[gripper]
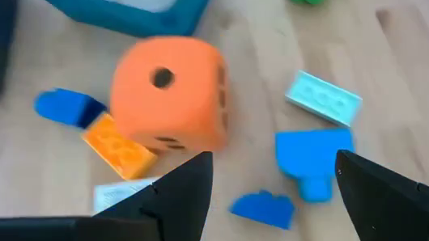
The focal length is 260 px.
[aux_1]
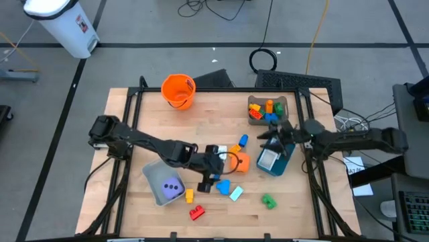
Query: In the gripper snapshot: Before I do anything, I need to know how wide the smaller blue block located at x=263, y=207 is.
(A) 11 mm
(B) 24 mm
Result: (B) 24 mm
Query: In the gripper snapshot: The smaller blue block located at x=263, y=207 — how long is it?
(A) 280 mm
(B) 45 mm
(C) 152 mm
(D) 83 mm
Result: (B) 45 mm
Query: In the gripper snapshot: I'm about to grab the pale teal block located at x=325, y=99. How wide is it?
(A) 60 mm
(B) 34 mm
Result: (B) 34 mm
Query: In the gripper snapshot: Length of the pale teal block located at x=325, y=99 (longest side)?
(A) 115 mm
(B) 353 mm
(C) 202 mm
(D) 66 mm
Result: (D) 66 mm
